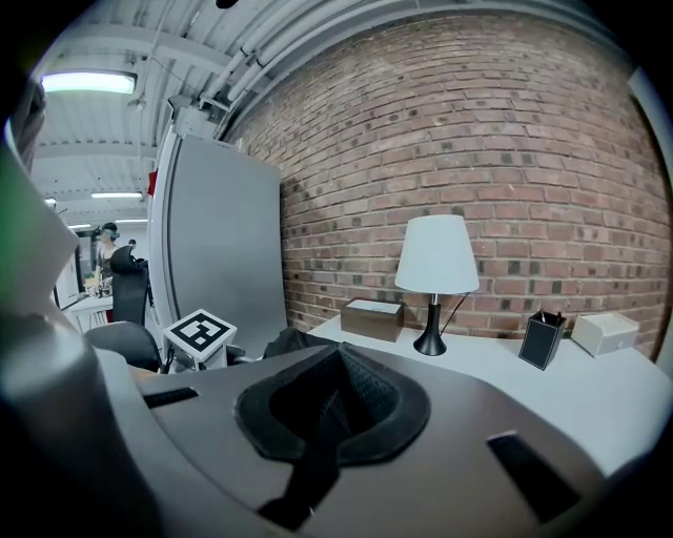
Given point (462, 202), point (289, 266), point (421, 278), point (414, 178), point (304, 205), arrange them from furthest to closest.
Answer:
point (289, 266) → point (304, 205) → point (414, 178) → point (462, 202) → point (421, 278)

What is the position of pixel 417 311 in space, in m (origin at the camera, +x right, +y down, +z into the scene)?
(0.289, 0.165, 0.527)

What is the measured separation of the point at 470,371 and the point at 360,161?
2.620 feet

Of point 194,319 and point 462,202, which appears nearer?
point 194,319

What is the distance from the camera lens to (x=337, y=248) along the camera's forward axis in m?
0.690

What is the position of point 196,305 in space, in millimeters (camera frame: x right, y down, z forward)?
(-512, 143, 456)

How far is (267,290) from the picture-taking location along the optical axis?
736 millimetres

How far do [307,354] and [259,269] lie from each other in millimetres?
696

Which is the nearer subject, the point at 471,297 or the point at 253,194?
the point at 471,297

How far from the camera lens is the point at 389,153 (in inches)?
20.47

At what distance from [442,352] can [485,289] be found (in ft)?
0.803

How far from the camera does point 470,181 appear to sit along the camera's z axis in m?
0.386

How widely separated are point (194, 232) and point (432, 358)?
862 millimetres

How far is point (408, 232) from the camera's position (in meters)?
0.380

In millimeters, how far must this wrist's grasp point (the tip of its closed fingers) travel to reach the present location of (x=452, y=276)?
313

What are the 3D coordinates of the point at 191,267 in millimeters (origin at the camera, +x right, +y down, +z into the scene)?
(-517, 5, 448)

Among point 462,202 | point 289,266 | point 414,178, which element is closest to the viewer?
point 462,202

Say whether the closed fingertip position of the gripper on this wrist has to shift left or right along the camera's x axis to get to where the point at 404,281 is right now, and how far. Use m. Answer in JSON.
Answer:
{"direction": "right", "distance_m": 0.167}

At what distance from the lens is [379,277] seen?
599 millimetres

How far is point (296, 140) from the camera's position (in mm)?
775

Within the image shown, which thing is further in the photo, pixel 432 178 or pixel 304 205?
pixel 304 205

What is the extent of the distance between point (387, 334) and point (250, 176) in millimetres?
859

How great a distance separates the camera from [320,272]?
75.6cm

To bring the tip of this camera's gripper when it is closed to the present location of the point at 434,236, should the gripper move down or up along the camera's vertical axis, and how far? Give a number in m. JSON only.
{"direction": "up", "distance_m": 0.117}

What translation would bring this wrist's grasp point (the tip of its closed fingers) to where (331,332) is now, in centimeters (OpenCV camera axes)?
(-1.5, 19.2, 45.0)

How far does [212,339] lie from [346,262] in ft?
1.865

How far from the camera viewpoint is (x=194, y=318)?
0.153 metres
